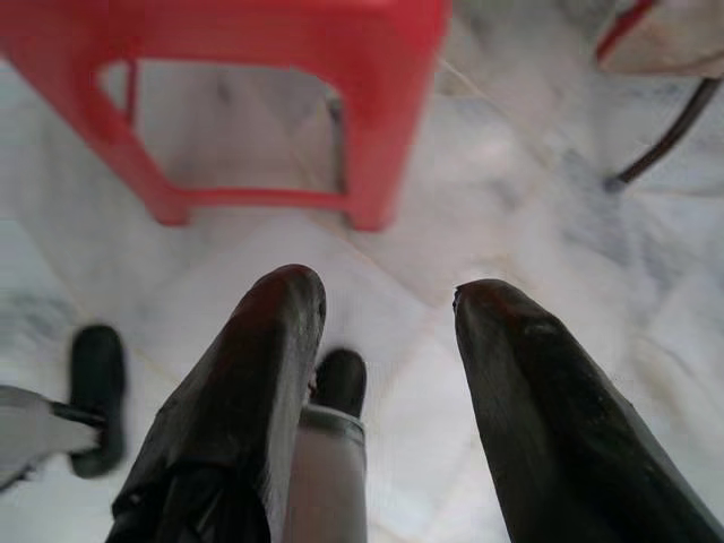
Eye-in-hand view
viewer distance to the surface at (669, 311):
682 mm.
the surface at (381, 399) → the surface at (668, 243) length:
492 mm.
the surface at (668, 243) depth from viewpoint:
686 mm.
